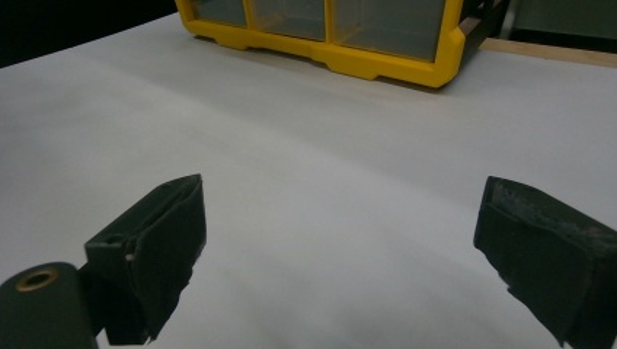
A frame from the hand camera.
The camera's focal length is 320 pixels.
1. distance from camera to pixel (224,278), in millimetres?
Roughly 168mm from the viewpoint.
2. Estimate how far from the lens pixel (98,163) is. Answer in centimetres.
That's 25.8cm.
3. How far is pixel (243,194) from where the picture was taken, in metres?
The depth is 0.216m.
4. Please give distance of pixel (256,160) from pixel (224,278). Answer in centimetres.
Close to 10.0cm.
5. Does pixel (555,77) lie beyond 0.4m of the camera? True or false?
False
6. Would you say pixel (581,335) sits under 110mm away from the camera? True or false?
True
